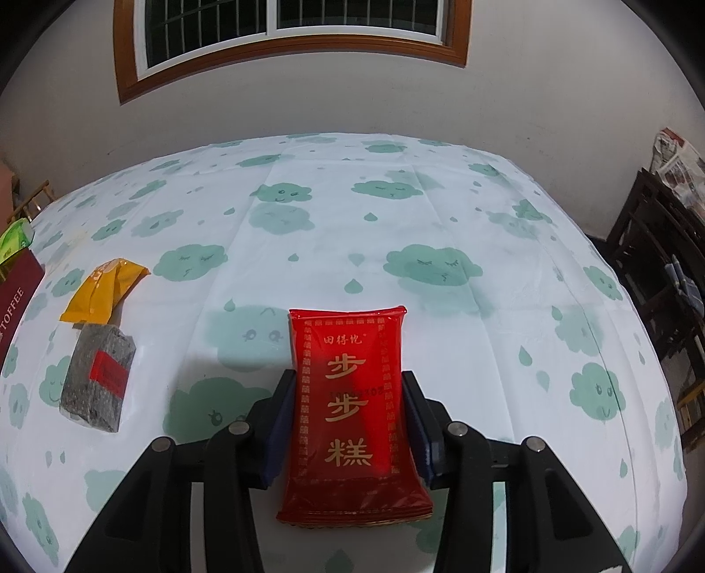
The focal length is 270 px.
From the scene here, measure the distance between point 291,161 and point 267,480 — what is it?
35.3cm

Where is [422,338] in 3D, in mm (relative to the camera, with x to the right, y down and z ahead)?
(43, 19, 147)

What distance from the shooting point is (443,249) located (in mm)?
199

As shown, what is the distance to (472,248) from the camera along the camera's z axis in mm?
203

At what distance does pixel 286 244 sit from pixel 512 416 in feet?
0.62

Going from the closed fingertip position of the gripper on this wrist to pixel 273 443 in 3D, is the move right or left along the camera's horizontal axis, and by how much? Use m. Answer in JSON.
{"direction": "left", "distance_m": 0.023}

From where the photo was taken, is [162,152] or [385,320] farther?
[162,152]

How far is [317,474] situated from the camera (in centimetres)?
8.4

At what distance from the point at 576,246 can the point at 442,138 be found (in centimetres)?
96.7

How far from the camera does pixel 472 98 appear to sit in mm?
784

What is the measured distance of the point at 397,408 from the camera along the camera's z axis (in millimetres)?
100

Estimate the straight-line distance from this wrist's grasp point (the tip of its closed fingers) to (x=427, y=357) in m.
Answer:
0.04

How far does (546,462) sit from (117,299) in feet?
0.82

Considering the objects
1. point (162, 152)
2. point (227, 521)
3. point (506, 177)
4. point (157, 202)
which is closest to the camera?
point (227, 521)

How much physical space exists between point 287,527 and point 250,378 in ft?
0.25

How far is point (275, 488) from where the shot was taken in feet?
0.31

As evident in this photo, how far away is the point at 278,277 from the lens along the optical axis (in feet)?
0.58

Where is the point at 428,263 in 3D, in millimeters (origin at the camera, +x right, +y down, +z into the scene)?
(59, -30, 188)

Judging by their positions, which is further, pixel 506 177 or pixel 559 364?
pixel 506 177

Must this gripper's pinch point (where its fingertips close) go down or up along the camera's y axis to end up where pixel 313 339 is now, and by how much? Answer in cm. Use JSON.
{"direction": "up", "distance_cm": 2.1}

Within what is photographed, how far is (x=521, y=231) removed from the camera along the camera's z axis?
9.00 inches

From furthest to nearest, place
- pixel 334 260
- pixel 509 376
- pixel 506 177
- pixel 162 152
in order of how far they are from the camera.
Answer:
pixel 162 152
pixel 506 177
pixel 334 260
pixel 509 376

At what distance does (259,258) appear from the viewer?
0.19m

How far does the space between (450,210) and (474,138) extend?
1.03m

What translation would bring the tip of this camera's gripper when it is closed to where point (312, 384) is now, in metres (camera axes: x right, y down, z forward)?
(-0.015, -0.003, -0.020)

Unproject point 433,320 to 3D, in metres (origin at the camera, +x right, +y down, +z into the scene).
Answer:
(0.052, 0.009, 0.155)

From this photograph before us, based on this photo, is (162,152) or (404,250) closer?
(404,250)
